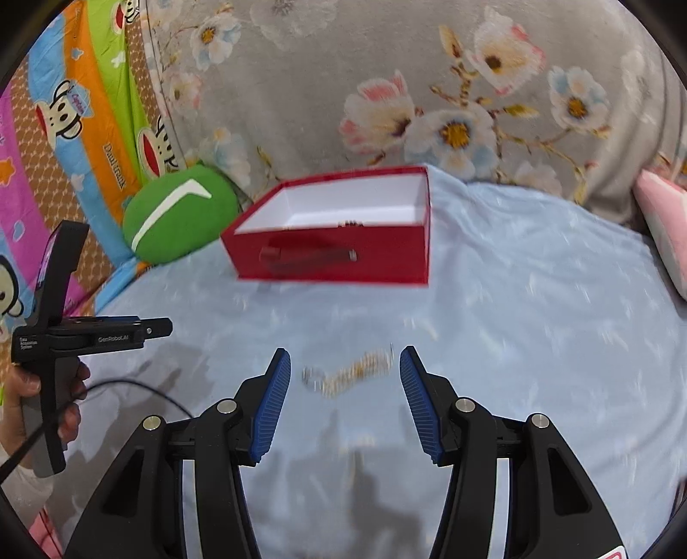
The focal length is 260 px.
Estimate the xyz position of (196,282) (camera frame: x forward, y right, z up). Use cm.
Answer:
(47.4, -29.6, 1.3)

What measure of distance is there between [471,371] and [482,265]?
0.190 metres

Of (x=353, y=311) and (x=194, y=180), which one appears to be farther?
(x=194, y=180)

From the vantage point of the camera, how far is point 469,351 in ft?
0.806

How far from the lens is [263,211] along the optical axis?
1.688 feet

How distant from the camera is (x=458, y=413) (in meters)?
0.069

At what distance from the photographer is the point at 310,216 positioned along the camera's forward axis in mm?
595

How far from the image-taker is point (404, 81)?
16.10 inches

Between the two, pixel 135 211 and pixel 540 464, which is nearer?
pixel 540 464

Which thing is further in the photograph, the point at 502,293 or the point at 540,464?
the point at 502,293

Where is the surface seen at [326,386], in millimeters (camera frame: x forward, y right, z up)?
(244, -18, -93)

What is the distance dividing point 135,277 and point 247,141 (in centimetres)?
47.6

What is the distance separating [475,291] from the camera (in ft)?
1.035

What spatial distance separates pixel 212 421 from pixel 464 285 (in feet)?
1.094

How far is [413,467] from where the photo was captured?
16.5cm

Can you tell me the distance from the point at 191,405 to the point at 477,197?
56.9cm

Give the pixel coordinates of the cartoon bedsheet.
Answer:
(112,165)

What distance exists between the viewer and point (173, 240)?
58.7 cm
